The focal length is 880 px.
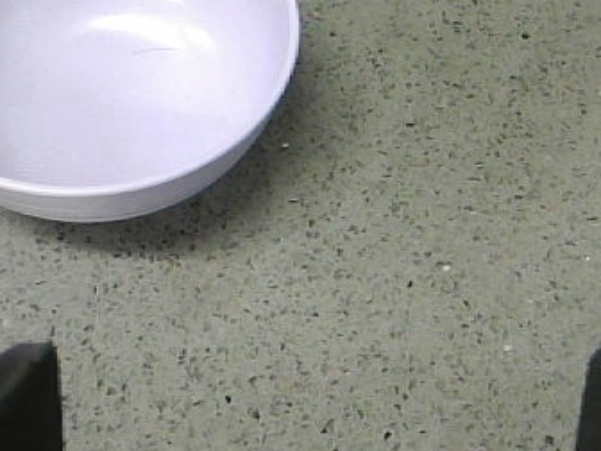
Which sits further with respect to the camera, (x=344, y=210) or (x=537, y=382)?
(x=344, y=210)

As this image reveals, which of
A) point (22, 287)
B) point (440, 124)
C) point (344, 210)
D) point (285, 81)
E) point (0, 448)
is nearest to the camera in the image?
point (0, 448)

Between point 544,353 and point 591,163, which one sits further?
point 591,163

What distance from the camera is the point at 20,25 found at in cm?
32.1

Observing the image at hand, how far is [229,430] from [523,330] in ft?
0.34

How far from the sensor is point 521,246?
32.1 cm

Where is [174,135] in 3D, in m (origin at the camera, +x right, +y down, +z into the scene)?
(-0.045, -0.032, 0.315)

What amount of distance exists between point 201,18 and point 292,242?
90mm

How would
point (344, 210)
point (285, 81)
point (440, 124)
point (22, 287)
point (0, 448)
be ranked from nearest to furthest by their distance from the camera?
1. point (0, 448)
2. point (285, 81)
3. point (22, 287)
4. point (344, 210)
5. point (440, 124)

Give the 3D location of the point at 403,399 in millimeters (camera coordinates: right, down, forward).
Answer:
(33, 56, 289)

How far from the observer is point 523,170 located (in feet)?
1.11

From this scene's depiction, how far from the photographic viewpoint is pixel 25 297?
0.29 meters

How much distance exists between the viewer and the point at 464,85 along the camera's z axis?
356 millimetres

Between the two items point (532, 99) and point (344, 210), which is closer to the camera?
point (344, 210)

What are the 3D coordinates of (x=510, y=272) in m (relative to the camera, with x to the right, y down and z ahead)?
(0.075, 0.017, 0.315)

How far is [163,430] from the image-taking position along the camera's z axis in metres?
0.28

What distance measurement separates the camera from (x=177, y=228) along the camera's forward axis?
309mm

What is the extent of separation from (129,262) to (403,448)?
10.8 cm

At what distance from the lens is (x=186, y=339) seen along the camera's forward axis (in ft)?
0.96

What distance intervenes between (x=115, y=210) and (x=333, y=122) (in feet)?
0.35

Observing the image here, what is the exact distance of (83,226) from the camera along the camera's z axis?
0.30m

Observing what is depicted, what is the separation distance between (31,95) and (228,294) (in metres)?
0.10

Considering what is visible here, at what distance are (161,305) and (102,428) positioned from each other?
43 mm
